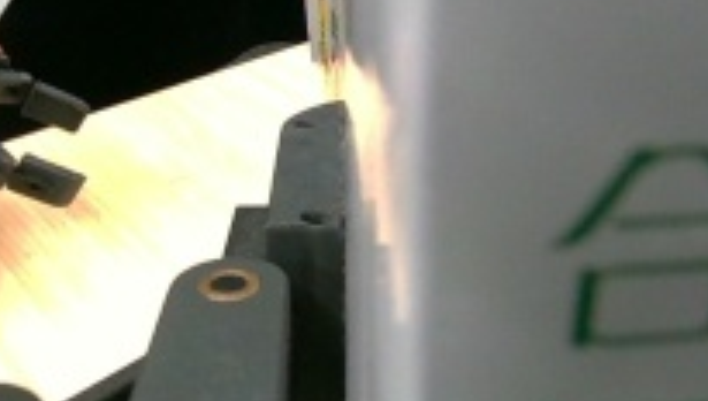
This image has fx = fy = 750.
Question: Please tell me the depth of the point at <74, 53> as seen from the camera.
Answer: 1.562 meters, roughly.

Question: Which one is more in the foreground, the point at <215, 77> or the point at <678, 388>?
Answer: I'd say the point at <678, 388>.

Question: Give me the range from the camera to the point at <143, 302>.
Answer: Approximately 0.445 meters.

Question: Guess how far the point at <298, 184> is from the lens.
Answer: About 0.095 meters.

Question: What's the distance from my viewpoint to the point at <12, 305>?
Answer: Close to 0.444 meters.

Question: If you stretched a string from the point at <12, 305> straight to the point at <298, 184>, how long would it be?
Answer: About 0.403 meters.

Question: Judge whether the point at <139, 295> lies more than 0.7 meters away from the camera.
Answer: no

